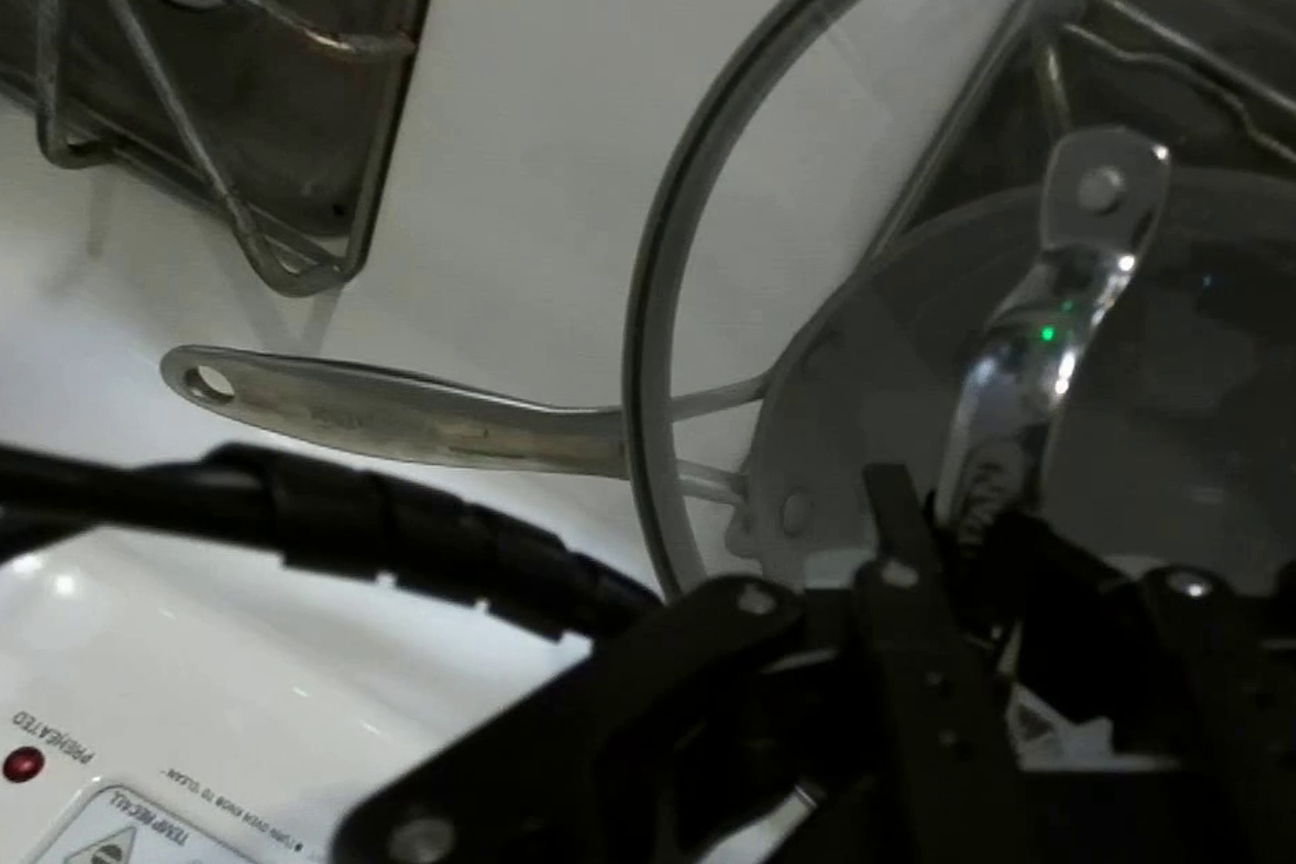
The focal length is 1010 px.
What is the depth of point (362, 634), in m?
0.38
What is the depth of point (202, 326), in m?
0.43
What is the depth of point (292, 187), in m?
0.39
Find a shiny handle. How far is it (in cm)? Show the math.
Location: (1104, 194)
Edge pixels: (966, 543), (1127, 129)
Size in pixels = √((1127 − 966)² + (543 − 129)²) = 444 px
Physical size ≈ 6.8 cm
Depth = focal length × physical size / size in pixels = 1010 × 6.8 / 444 = 15.5 cm
